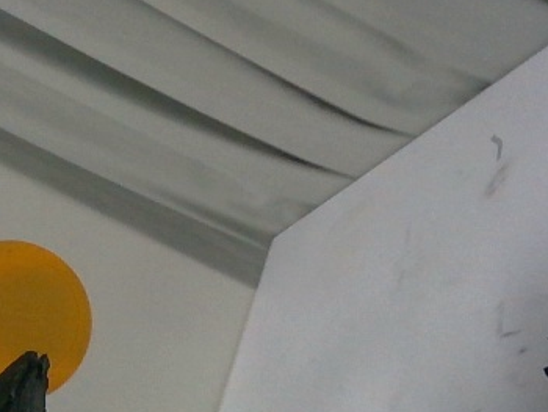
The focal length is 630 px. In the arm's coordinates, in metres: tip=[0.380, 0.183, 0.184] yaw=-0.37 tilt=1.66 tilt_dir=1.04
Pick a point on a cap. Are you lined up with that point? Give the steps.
Cap: pixel (8, 317)
Where the gripper would land if lowered vertically: right of the picture
Error right in the picture ≈ -0.044 m
Error up in the picture ≈ 0.041 m
Picture right, in the arm's axes = (cos(yaw), sin(yaw)) = (cos(-0.37), sin(-0.37)) = (0.932, -0.362)
Picture up, in the arm's axes = (-sin(yaw), cos(yaw)) = (0.362, 0.932)
Move = error right × picture right + error up × picture up = -0.044 × (0.932, -0.362) + 0.041 × (0.362, 0.932) = (-0.026, 0.054) m
Target = tip + move = (0.380, 0.183) + (-0.026, 0.054) = (0.354, 0.237) m
Length of the move = √((-0.026)² + 0.054²) = 0.060 m
Lined up (within 0.02 m)? 0.060 ≥ 0.02, so no
